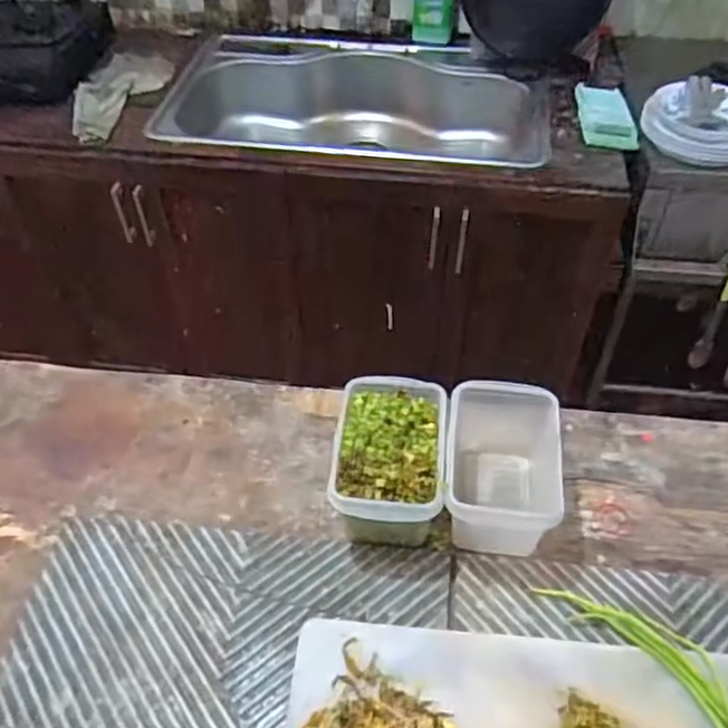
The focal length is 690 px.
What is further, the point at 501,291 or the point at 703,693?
the point at 501,291

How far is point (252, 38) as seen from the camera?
5.611 feet

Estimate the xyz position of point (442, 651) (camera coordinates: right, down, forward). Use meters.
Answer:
(0.069, 0.253, 0.605)

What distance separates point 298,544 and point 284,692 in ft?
0.458

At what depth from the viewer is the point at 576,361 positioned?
5.270 ft

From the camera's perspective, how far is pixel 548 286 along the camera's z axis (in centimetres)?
146.7

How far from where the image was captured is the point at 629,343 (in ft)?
5.710

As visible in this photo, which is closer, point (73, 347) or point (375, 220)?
point (375, 220)

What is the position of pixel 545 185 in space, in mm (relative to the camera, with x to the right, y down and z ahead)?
(349, -343, 1324)

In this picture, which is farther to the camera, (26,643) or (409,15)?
(409,15)

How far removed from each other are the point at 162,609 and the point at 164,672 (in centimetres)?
5.9

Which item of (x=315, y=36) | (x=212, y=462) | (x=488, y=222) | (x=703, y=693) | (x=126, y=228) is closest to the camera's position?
(x=703, y=693)

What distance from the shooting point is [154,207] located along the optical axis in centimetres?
150.0

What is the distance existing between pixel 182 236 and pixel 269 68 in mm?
516

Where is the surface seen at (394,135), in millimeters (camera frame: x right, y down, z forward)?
(77, -572, 1721)

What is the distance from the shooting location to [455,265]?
4.740 feet

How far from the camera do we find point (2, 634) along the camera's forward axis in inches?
24.96

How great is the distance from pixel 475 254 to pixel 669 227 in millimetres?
379

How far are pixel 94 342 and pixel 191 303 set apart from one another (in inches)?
11.81

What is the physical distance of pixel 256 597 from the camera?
2.131ft

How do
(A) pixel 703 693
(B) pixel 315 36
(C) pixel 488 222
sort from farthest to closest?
(B) pixel 315 36 → (C) pixel 488 222 → (A) pixel 703 693

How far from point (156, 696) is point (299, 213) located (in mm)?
1093

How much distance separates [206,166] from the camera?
148.7 centimetres
